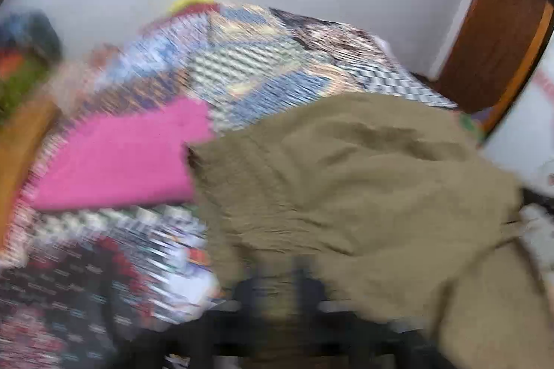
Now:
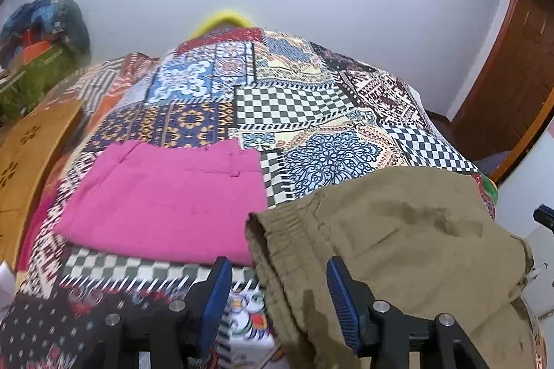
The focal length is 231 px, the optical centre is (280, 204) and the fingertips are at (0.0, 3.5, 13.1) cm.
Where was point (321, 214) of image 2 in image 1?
[264, 142]
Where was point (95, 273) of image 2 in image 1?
[59, 234]
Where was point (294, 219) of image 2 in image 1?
[234, 149]
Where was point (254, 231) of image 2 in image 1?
[192, 165]
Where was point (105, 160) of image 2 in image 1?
[72, 137]
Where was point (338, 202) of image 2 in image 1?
[282, 129]
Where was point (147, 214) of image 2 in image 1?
[103, 170]
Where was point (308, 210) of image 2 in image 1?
[249, 139]
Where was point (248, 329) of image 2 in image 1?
[189, 266]
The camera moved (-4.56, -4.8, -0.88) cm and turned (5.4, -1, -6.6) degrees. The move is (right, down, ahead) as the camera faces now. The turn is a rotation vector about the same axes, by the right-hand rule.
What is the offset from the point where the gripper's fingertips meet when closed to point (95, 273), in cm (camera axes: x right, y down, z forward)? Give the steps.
In image 1: (59, 234)
Lens distortion: too large to triangulate
Estimated depth ≈ 16.3 cm
Right of the camera ≈ -18.1 cm
Down from the camera ≈ 6.8 cm
From the fingertips = (right, down, depth) - fingertips = (-18.1, 6.8, 16.3) - (0.0, 3.5, 13.1) = (-18.1, 3.3, 3.2) cm
Between the fingers? no
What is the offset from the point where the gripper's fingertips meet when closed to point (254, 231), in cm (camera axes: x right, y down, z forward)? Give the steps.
In image 1: (192, 165)
Lens distortion: too large to triangulate
Estimated depth ≈ 18.4 cm
Right of the camera = (x - centre x) × depth / focal length = (254 - 280) × 18.4 / 231 = -2.1 cm
Down from the camera = (y - centre y) × depth / focal length = (231 - 204) × 18.4 / 231 = 2.2 cm
From the fingertips = (right, down, depth) - fingertips = (-2.1, 2.2, 18.4) - (0.0, 3.5, 13.1) = (-2.1, -1.3, 5.3) cm
Between the fingers? no
